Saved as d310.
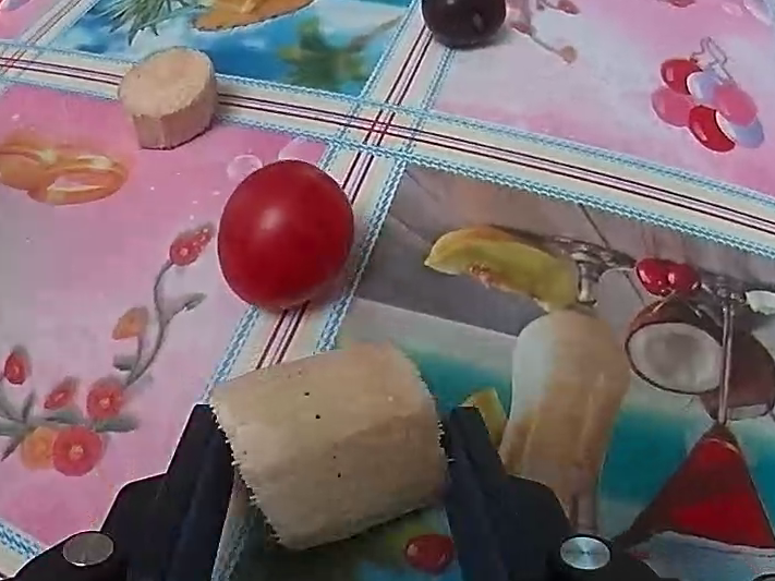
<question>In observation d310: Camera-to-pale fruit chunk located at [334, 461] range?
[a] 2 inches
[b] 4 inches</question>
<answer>b</answer>
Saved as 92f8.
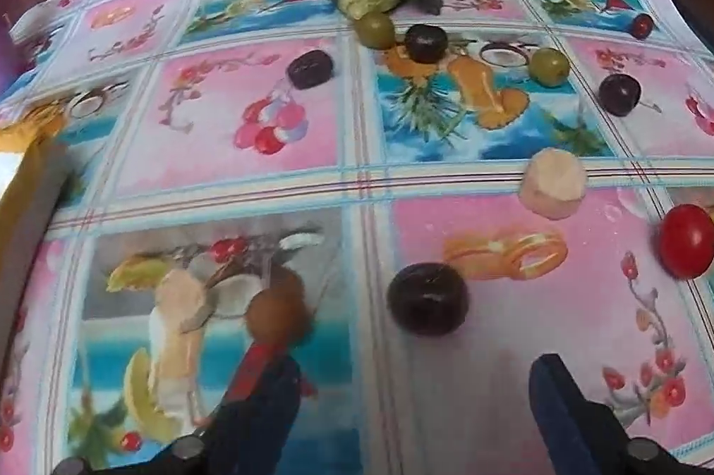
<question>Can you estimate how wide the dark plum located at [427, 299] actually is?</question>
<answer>1 inch</answer>
